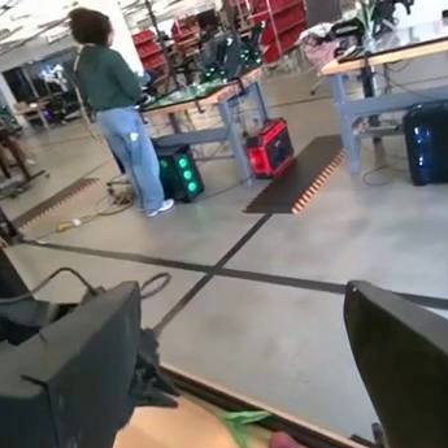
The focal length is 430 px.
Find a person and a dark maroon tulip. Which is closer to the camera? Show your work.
Person: at (116, 91), depth ≈ 314.8 cm
Dark maroon tulip: at (283, 446), depth ≈ 61.1 cm
Comparison: 61.1 < 314.8
Closer to the camera: dark maroon tulip
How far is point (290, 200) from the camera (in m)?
3.22
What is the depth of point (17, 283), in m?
2.85
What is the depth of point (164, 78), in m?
4.11
